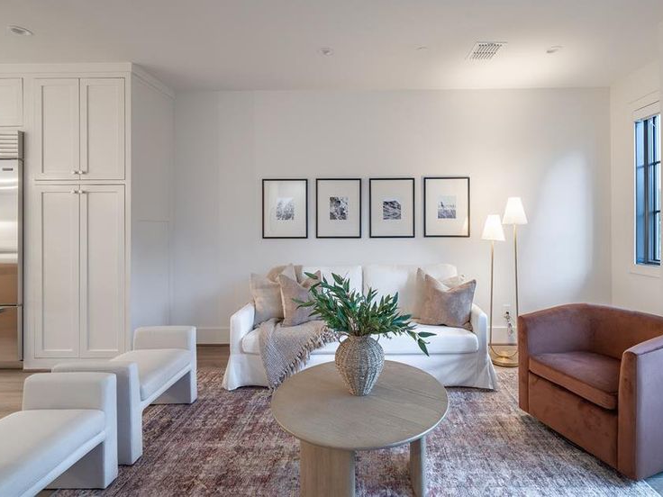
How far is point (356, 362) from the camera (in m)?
1.743
